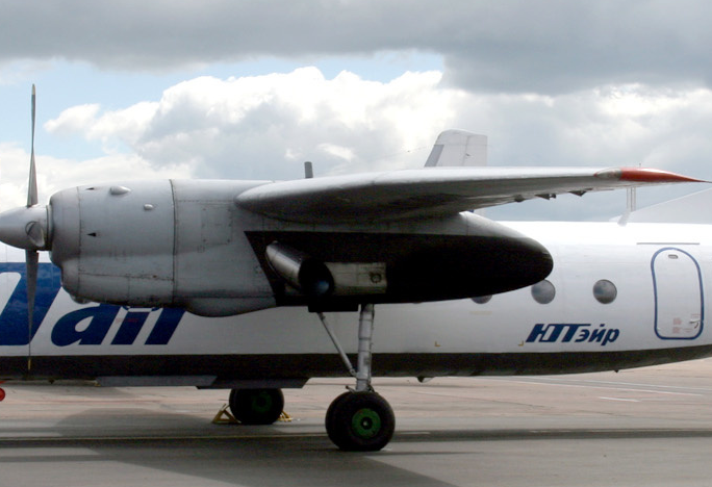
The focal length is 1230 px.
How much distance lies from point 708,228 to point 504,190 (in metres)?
7.18

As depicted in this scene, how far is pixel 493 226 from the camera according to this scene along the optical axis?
17.2m

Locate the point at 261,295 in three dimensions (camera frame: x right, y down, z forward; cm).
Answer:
(-126, 69, 1664)

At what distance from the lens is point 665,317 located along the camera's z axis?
64.7 ft

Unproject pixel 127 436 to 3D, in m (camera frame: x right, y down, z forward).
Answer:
(-3.62, 3.06, 19.77)

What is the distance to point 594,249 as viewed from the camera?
65.2 ft

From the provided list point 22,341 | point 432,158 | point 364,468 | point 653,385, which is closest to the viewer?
point 364,468

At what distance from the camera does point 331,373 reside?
18.9 metres

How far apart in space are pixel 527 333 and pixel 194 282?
579cm

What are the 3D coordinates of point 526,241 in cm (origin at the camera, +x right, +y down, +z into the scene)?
(237, -2, 1708)

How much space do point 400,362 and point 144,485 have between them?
6.32 meters

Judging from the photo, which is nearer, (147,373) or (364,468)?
(364,468)

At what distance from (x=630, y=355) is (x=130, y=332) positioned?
7.94 metres

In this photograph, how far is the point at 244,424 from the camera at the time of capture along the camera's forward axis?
21681 mm

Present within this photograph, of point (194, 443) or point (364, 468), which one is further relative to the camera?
point (194, 443)

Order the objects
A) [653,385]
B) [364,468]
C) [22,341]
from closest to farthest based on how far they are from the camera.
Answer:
1. [364,468]
2. [22,341]
3. [653,385]

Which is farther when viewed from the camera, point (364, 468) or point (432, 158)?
point (432, 158)

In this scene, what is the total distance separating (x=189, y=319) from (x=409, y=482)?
5622mm

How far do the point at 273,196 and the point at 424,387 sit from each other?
23.3 m

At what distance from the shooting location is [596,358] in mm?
19750

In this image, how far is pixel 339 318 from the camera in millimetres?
19144

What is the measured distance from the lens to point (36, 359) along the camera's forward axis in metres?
18.2

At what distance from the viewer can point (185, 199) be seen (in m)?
16.4
